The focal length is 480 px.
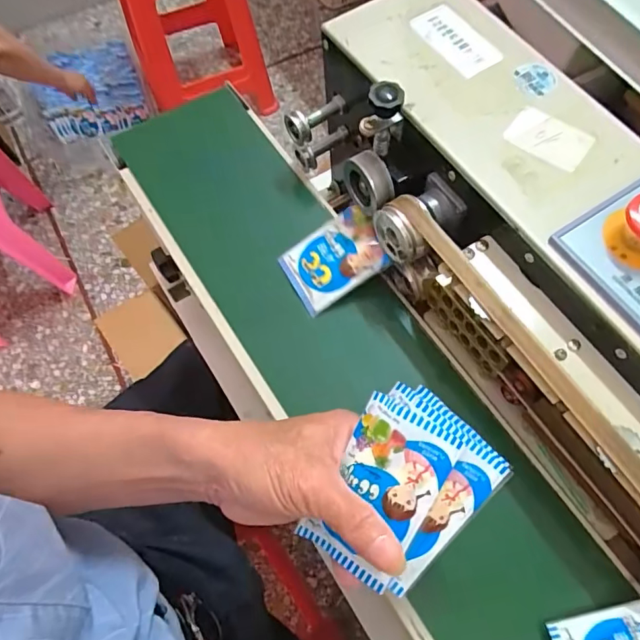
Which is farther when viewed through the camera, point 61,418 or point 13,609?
point 61,418

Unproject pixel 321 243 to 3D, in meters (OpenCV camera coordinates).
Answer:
(0.003, -0.066, 0.441)

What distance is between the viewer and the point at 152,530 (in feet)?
1.574

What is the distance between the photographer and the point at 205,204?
2.579ft

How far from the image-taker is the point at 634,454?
0.283 metres

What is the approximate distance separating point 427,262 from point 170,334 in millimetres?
794

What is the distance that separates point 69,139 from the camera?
5.661 ft

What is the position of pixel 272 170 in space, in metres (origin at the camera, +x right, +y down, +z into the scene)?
(-0.063, -0.204, 0.695)

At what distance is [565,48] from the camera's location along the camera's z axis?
4.152 ft

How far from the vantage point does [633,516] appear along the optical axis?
0.969 ft

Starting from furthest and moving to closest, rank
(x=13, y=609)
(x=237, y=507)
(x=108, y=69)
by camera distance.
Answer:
(x=108, y=69) > (x=237, y=507) > (x=13, y=609)

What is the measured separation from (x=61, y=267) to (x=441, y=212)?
1.350 m

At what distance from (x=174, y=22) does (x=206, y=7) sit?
0.711 feet

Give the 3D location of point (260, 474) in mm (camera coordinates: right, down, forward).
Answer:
(-32, 89, 268)

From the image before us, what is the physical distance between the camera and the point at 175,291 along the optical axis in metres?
0.595

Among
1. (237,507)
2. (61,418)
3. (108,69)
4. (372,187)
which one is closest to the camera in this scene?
(237,507)

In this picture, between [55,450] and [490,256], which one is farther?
[490,256]

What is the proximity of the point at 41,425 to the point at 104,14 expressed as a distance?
220.9cm

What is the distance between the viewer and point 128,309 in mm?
1100

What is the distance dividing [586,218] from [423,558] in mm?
253

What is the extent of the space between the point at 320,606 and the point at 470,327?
945 millimetres

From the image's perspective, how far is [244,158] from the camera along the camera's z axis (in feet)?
2.260
